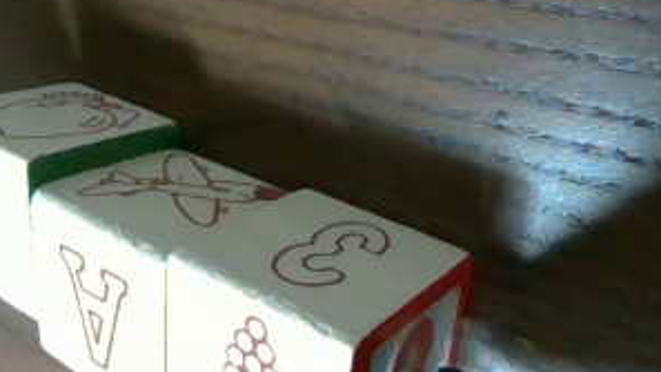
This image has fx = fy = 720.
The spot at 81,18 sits 14 centimeters from the camera.
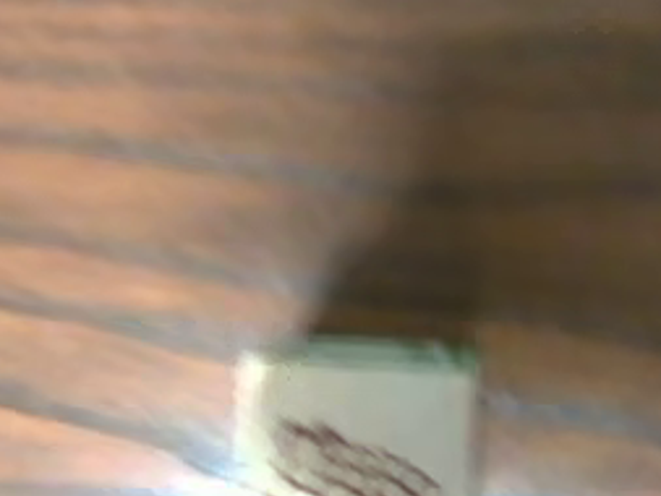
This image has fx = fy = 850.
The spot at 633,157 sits 13 centimeters from the camera.
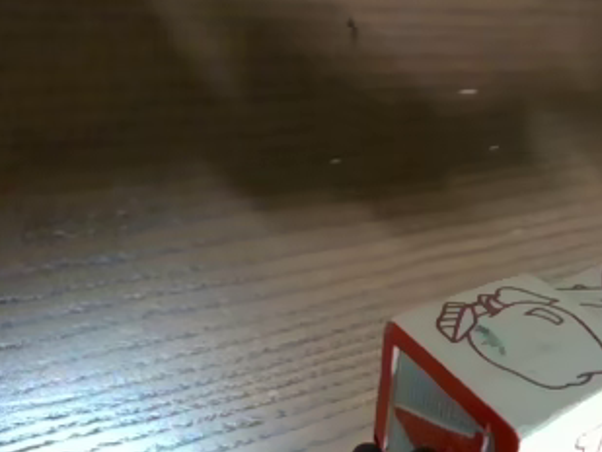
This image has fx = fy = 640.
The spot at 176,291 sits 14 centimeters from the camera.
